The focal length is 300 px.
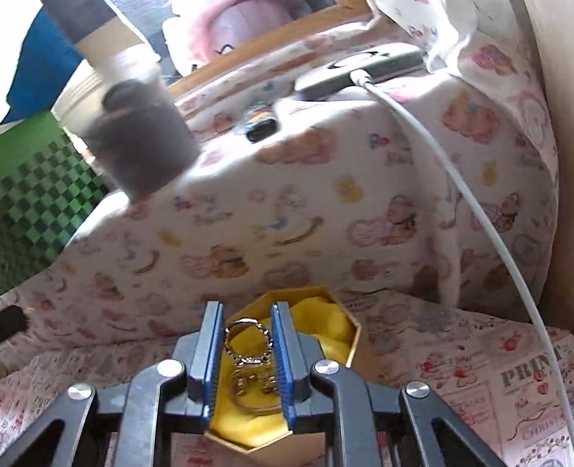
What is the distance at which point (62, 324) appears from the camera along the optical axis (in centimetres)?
29.7

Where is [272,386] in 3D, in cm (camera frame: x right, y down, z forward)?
(-0.7, 9.9, 17.6)

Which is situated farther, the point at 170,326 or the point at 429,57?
the point at 170,326

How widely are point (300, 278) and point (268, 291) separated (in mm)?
28

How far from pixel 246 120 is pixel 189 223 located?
8.6 centimetres

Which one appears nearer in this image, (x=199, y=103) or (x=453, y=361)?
(x=453, y=361)

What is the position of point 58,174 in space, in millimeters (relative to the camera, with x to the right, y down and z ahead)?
(-231, -61, 237)

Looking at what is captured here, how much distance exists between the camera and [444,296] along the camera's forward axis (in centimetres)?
20.4

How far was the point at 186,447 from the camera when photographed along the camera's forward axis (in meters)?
0.174

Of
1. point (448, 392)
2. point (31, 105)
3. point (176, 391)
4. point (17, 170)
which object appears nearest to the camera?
point (176, 391)

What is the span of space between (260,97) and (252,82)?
0.057 ft

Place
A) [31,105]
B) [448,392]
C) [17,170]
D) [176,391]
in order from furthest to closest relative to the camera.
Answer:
[31,105], [17,170], [448,392], [176,391]

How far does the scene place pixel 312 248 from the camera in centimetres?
20.8

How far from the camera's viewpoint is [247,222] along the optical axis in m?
0.193

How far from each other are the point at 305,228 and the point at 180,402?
0.141 meters

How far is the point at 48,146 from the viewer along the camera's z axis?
0.747 ft

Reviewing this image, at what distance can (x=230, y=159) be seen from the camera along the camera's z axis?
0.591 ft

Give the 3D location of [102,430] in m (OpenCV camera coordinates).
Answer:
(-0.047, 0.054, 0.056)

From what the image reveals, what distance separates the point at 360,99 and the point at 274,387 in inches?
7.29

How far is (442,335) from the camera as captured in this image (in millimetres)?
187

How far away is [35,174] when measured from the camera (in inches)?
8.16

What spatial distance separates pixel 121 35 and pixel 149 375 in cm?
22.4

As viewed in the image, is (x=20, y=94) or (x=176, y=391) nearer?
(x=176, y=391)
